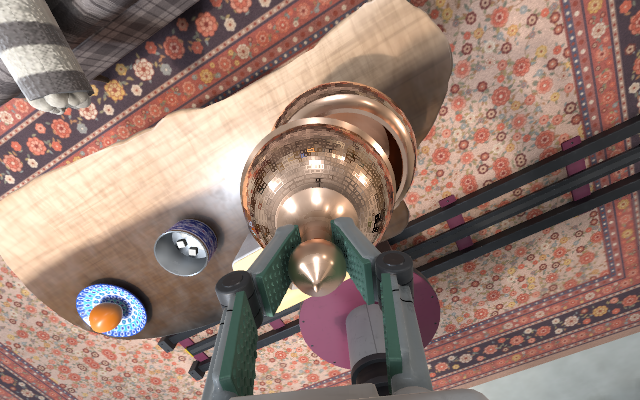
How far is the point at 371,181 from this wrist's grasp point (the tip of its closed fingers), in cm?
6.4

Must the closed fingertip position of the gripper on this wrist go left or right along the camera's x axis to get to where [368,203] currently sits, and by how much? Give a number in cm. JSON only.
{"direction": "right", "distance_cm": 3.7}

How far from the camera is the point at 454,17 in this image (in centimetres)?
77.1

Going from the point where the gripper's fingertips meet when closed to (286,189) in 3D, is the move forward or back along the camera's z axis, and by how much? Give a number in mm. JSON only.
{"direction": "forward", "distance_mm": 24}

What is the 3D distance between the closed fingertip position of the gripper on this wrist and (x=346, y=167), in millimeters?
59

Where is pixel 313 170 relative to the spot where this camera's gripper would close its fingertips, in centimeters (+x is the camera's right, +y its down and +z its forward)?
(-0.3, -4.8, 2.1)

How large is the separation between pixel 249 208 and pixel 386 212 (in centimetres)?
10.6

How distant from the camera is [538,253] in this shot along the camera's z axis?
1067mm

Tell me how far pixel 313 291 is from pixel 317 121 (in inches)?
5.31

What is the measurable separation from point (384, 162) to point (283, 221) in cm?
9.5

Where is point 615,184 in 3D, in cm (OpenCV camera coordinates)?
(108.0, -5.7, 94.7)

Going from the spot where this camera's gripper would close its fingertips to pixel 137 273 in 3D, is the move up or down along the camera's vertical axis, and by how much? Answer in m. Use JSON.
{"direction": "down", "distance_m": 0.141}

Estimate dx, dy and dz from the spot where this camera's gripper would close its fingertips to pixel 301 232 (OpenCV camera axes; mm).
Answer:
(-10, -7, 8)

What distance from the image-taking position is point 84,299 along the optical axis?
603 mm

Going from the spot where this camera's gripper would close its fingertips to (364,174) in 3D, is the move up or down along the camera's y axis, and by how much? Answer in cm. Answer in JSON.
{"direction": "up", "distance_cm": 4.6}

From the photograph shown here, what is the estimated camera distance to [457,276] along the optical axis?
43.67 inches

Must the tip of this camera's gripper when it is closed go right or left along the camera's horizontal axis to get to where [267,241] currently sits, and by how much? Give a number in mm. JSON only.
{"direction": "left", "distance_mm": 39}

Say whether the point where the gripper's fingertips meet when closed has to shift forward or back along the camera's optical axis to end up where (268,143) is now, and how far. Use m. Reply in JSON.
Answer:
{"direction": "forward", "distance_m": 0.047}

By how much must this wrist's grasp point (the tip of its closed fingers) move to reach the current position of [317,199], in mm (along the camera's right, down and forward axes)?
(0, -28, 16)

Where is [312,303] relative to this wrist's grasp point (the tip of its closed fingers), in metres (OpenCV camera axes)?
(-0.023, 0.308, 0.685)
